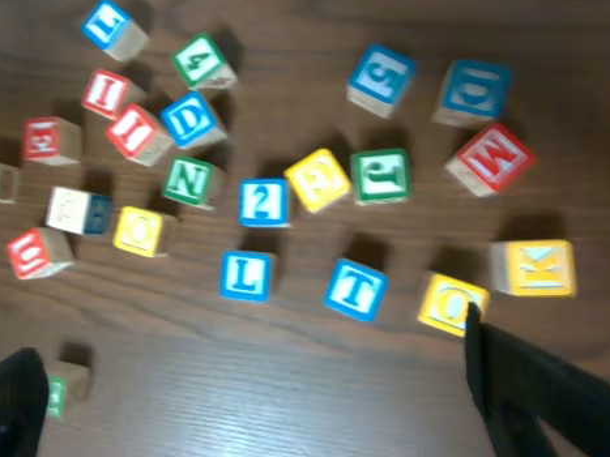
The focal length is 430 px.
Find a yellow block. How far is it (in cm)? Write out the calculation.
Location: (316, 176)
Edge pixels: (305, 158), (332, 202)
Apparent size = sqrt((332 - 305)**2 + (202 - 158)**2) = 52 px
Actual size ~ 3.2 cm
Distance from the camera = focal length * actual size / apparent size = 430 * 3.2 / 52 = 26.5 cm
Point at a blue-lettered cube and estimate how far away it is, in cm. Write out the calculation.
Location: (357, 289)
Edge pixels: (331, 281), (382, 301)
Apparent size = sqrt((382 - 331)**2 + (301 - 281)**2) = 55 px
Actual size ~ 3.2 cm
Distance from the camera = focal length * actual size / apparent size = 430 * 3.2 / 55 = 25.0 cm
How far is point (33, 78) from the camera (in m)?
0.357
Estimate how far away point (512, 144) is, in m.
0.239
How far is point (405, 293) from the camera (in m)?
0.277
